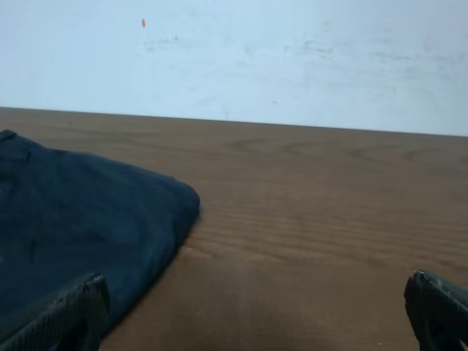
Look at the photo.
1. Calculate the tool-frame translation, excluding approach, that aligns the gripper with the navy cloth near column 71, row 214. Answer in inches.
Shift 7.2 inches to the left and 3.8 inches down.
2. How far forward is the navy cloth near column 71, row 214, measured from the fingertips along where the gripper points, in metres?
Approx. 0.189 metres.
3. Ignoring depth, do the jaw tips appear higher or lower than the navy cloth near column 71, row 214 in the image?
The jaw tips are lower in the image.
